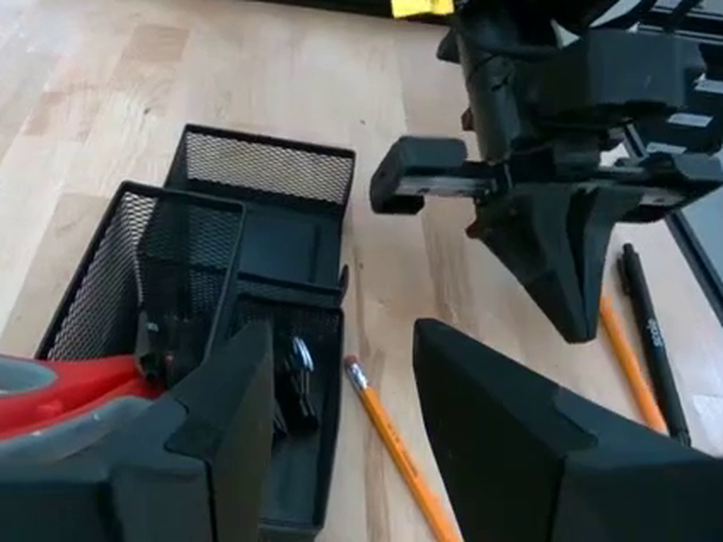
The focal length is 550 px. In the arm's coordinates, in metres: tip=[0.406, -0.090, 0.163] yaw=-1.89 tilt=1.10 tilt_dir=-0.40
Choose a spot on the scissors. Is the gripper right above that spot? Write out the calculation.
Scissors: pixel (52, 404)
Where the gripper would land: below the picture
Gap right in the picture ≈ -0.066 m
Gap up in the picture ≈ 0.006 m
Picture right, in the arm's axes = (cos(yaw), sin(yaw)) = (cos(-1.89), sin(-1.89)) = (-0.314, -0.949)
Picture up, in the arm's axes = (-sin(yaw), cos(yaw)) = (0.949, -0.314)
Move = gap right · picture right + gap up · picture up = -0.066 · (-0.314, -0.949) + 0.006 · (0.949, -0.314) = (0.026, 0.061) m
Target = tip + move = (0.406, -0.090) + (0.026, 0.061) = (0.432, -0.029) m
Length of the move = √(0.026² + 0.061²) = 0.066 m
Lined up (within 0.02 m)? 0.066 ≥ 0.02, so no
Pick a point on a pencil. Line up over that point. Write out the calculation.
Pencil: pixel (433, 517)
Where the gripper would land: below the picture
Gap right in the picture ≈ 0.078 m
Gap up in the picture ≈ 0.014 m
Picture right, in the arm's axes = (cos(yaw), sin(yaw)) = (cos(-1.89), sin(-1.89)) = (-0.314, -0.949)
Picture up, in the arm's axes = (-sin(yaw), cos(yaw)) = (0.949, -0.314)
Move = gap right · picture right + gap up · picture up = 0.078 · (-0.314, -0.949) + 0.014 · (0.949, -0.314) = (-0.011, -0.078) m
Target = tip + move = (0.406, -0.090) + (-0.011, -0.078) = (0.395, -0.168) m
Length of the move = √((-0.011)² + (-0.078)²) = 0.079 m
Already lined up (within 0.02 m)? 0.079 ≥ 0.02, so no
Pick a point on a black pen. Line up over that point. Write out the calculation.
Black pen: pixel (631, 275)
Where the gripper would land: below the picture
Gap right in the picture ≈ 0.231 m
Gap up in the picture ≈ 0.158 m
Picture right, in the arm's axes = (cos(yaw), sin(yaw)) = (cos(-1.89), sin(-1.89)) = (-0.314, -0.949)
Picture up, in the arm's axes = (-sin(yaw), cos(yaw)) = (0.949, -0.314)
Move = gap right · picture right + gap up · picture up = 0.231 · (-0.314, -0.949) + 0.158 · (0.949, -0.314) = (0.077, -0.269) m
Target = tip + move = (0.406, -0.090) + (0.077, -0.269) = (0.483, -0.359) m
Length of the move = √(0.077² + (-0.269)²) = 0.280 m
Already lined up (within 0.02 m)? 0.280 ≥ 0.02, so no
